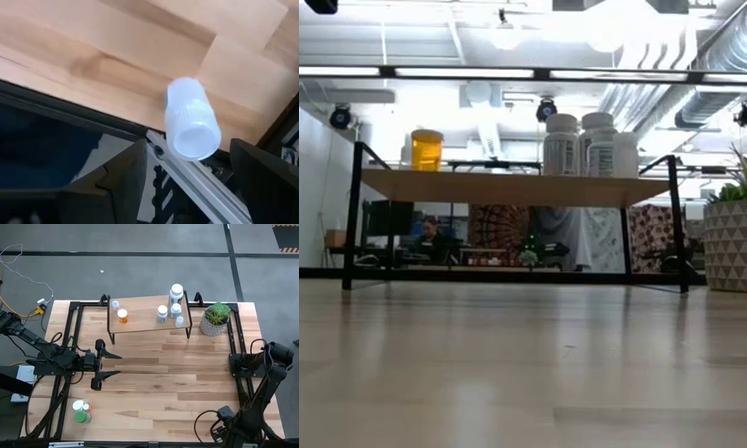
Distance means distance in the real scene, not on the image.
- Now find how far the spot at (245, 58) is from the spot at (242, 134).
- 7.9 cm
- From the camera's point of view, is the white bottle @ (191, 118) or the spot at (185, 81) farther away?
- The spot at (185, 81)
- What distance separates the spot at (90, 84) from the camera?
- 16.9 cm
